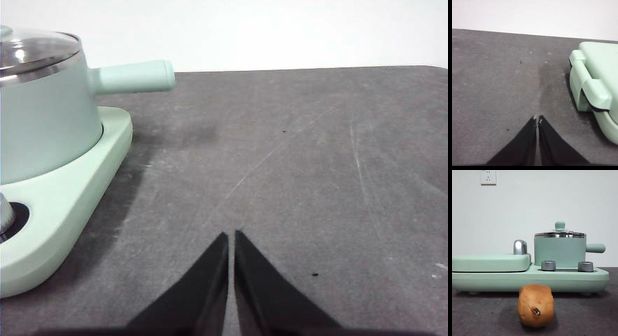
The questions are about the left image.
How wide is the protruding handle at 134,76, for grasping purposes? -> 28mm
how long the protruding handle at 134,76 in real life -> 80mm
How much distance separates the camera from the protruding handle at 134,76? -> 316mm
